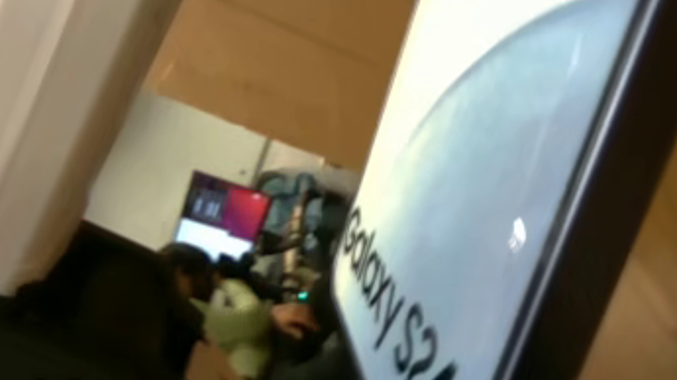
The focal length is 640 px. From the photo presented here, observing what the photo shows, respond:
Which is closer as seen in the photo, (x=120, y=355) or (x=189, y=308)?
(x=120, y=355)

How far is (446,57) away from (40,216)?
224 millimetres

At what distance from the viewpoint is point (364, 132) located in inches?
33.83

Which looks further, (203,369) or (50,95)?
(203,369)

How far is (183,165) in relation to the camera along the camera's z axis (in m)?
3.80

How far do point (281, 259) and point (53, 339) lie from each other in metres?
2.23

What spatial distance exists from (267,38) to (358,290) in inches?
29.98

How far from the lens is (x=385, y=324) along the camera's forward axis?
0.09m

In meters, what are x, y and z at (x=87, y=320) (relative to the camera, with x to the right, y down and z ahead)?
(-0.108, 0.058, 0.295)

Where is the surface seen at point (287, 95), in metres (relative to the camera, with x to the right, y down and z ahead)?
(-0.061, -0.121, 0.848)

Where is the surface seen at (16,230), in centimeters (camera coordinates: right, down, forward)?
(-12.6, 1.7, 27.4)

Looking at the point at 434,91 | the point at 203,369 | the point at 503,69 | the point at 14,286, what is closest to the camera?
the point at 503,69

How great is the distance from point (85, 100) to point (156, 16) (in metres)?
0.04

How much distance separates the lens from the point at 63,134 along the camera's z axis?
260mm

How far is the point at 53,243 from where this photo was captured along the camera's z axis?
28.5cm

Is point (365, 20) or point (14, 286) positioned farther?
point (365, 20)

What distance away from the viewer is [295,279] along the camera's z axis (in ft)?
7.77

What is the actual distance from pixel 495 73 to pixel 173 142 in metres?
3.84

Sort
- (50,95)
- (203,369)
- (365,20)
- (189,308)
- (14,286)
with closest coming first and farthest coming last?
1. (50,95)
2. (14,286)
3. (203,369)
4. (189,308)
5. (365,20)

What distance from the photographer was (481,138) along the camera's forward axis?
0.07m

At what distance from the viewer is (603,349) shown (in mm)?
490

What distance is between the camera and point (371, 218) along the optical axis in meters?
0.11

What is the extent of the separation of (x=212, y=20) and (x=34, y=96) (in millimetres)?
603
